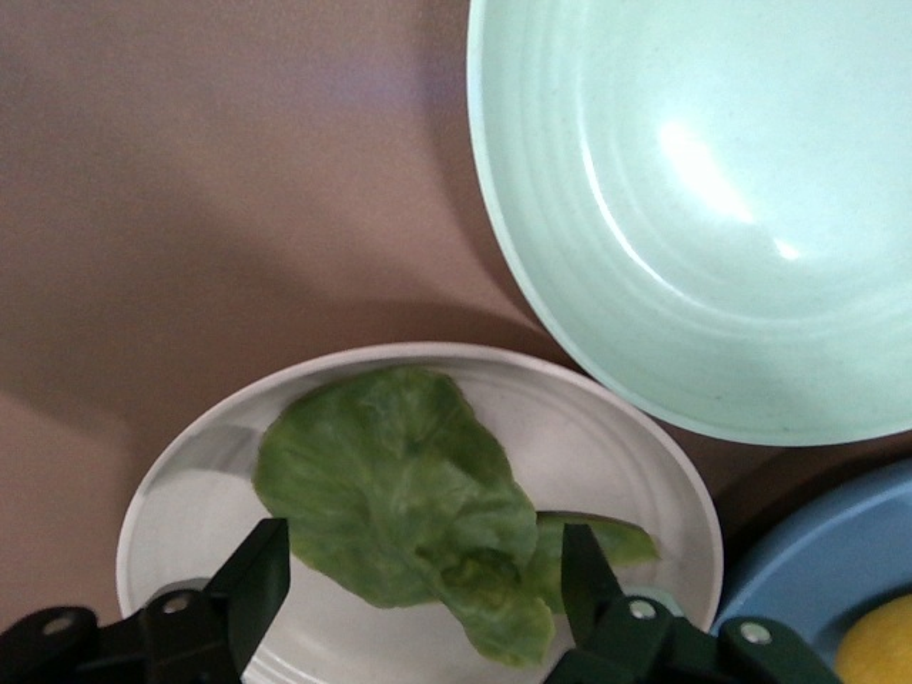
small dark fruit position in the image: No small dark fruit in view.
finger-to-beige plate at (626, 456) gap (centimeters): 7.4
